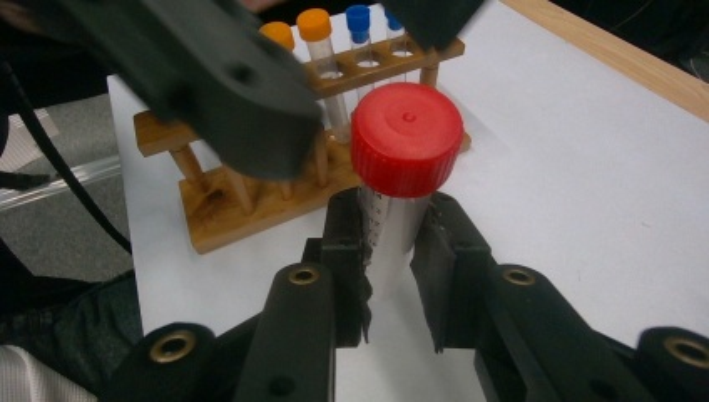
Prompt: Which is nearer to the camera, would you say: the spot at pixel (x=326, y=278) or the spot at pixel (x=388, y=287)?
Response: The spot at pixel (x=326, y=278)

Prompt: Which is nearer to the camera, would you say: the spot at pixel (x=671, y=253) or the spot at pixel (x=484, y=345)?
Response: The spot at pixel (x=484, y=345)

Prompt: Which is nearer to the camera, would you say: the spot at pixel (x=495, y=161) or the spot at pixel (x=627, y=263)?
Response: The spot at pixel (x=627, y=263)

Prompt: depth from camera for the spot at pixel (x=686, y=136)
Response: 32.6 cm

